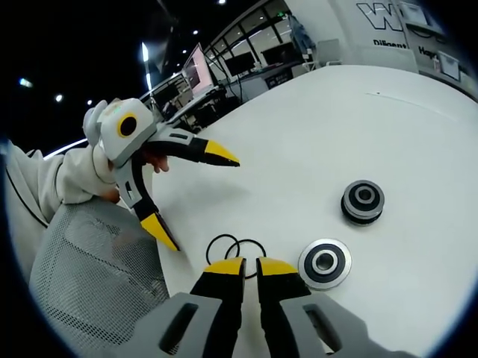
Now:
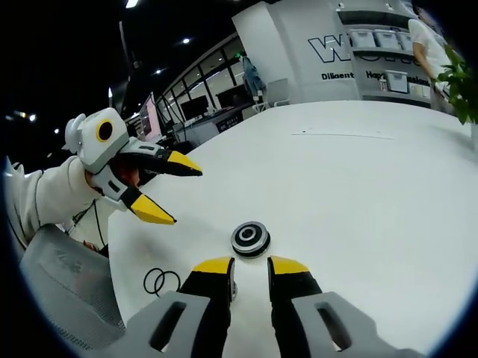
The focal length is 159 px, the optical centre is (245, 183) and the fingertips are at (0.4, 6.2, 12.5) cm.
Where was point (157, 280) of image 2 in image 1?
[229, 250]
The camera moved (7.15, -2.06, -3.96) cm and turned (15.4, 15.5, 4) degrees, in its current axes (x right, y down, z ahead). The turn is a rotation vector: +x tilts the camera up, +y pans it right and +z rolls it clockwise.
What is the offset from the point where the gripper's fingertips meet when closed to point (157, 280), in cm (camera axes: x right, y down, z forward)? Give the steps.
In image 1: (229, 250)
Lens distortion: too large to triangulate
Estimated depth ≈ 16.3 cm
Right of the camera ≈ -12.3 cm
Down from the camera ≈ 13.5 cm
Offset = (right, down, depth) - fingertips = (-12.3, 13.5, 16.3) - (0.4, 6.2, 12.5) = (-12.7, 7.3, 3.8) cm
Is that point where the fingertips would close? no
